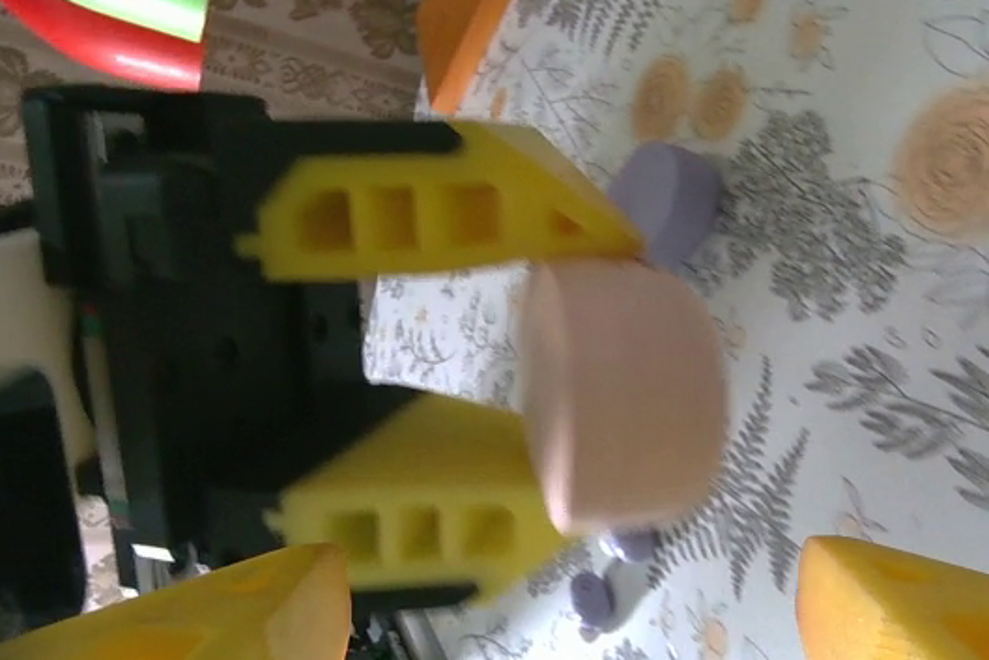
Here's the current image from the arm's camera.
(1) Which way should you move, and how far in each direction, so you point directly at the case located at [625, 401]?
Solution: 0.8 centimetres to the right and 1.2 centimetres up, then it's aligned.
(2) The case located at [625, 401] — how far ahead of the fingertips along the approach axis?
Solution: 2.1 centimetres from the fingertips.
